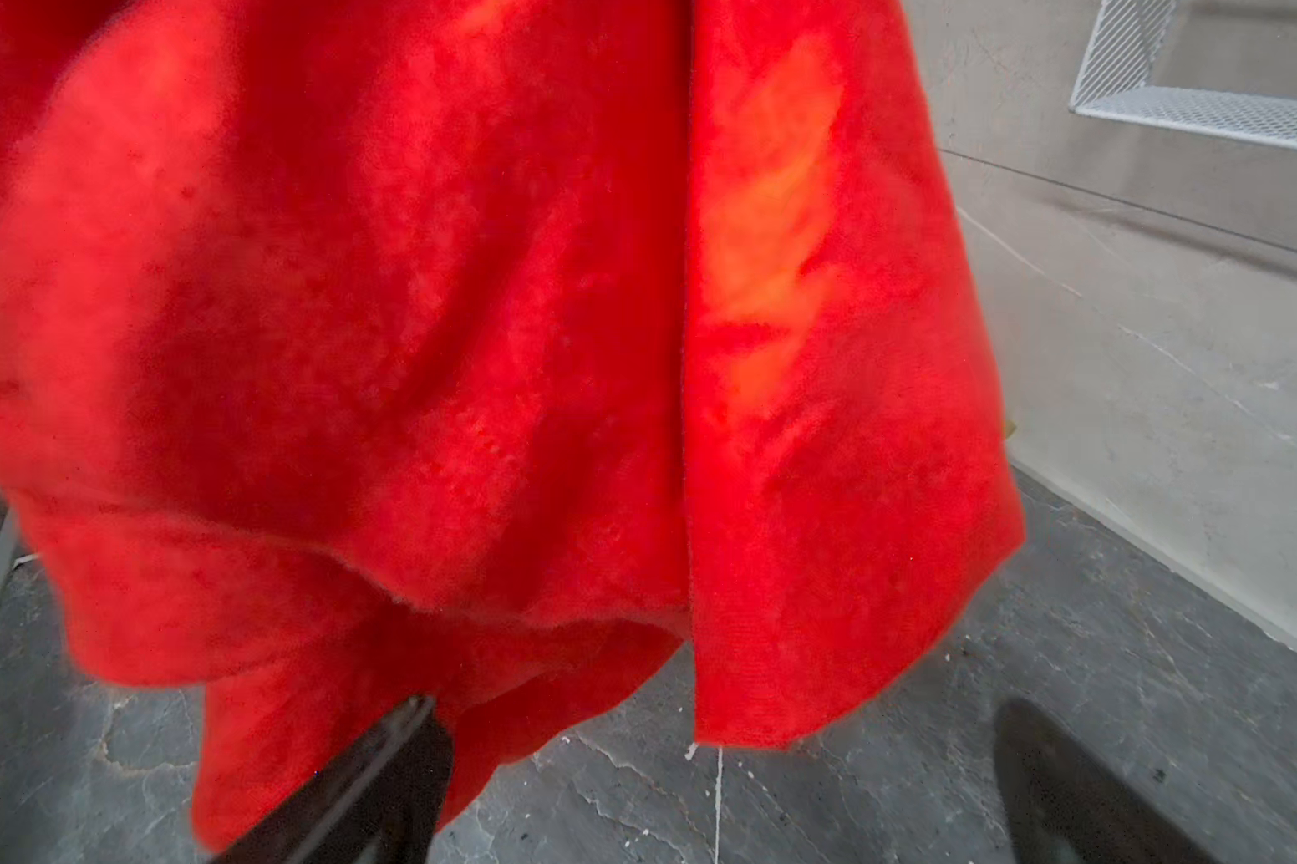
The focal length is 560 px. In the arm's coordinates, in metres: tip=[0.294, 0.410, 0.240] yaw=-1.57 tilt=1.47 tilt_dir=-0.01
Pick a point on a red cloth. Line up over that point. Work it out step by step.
Red cloth: pixel (472, 363)
Spot straight below the gripper: below the image
Error right in the image ≈ -0.039 m
Error up in the image ≈ 0.017 m
Image right, in the arm's axes = (cos(yaw), sin(yaw)) = (cos(-1.57), sin(-1.57)) = (0.001, -1.000)
Image up, in the arm's axes = (-sin(yaw), cos(yaw)) = (1.000, 0.001)
Move = error right × image right + error up × image up = -0.039 × (0.001, -1.000) + 0.017 × (1.000, 0.001) = (0.017, 0.039) m
Goal = tip + move = (0.294, 0.410) + (0.017, 0.039) = (0.311, 0.449) m
Length of the move = √(0.017² + 0.039²) = 0.043 m
Lined up to begin with (within 0.02 m)? 0.043 ≥ 0.02, so no
